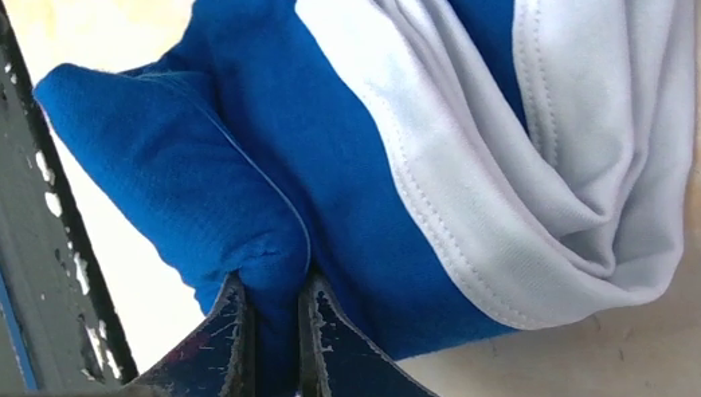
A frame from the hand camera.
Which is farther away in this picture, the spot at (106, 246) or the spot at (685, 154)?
the spot at (106, 246)

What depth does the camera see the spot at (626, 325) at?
11.6 centimeters

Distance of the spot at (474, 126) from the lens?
10.5 centimeters

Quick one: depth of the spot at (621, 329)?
11.7 centimeters

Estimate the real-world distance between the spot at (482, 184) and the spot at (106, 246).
15.8 centimeters

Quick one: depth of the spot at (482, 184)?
10.1 centimeters

